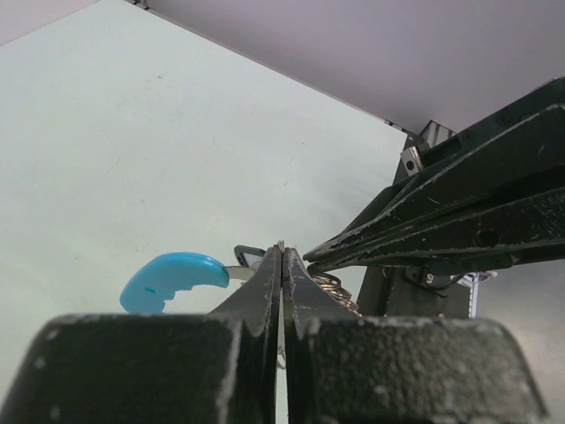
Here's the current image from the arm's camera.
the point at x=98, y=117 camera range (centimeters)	54.4
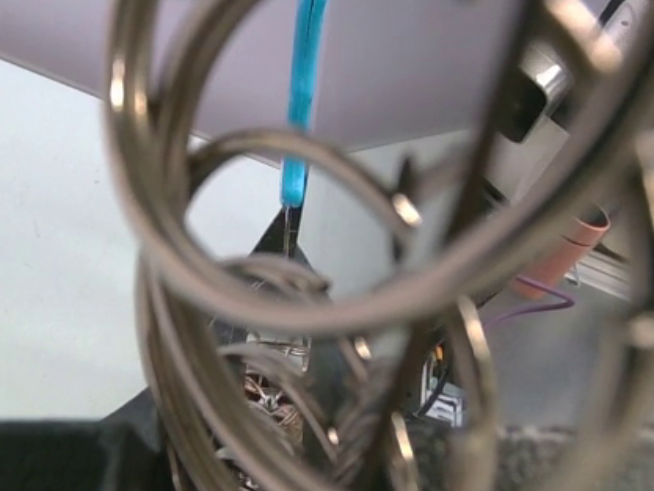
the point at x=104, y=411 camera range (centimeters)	50.1
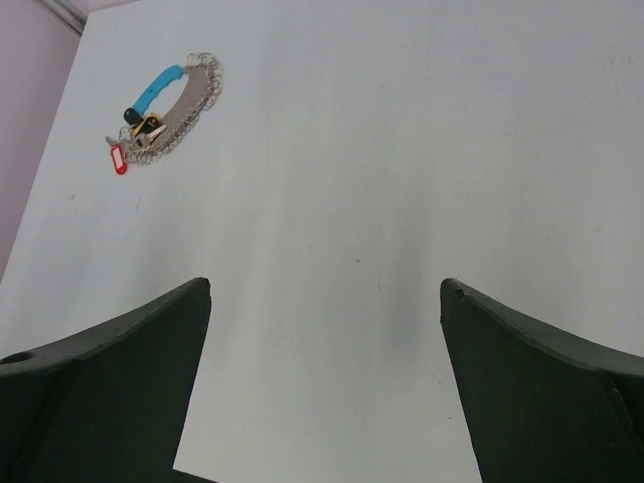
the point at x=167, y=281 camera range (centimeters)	50.6
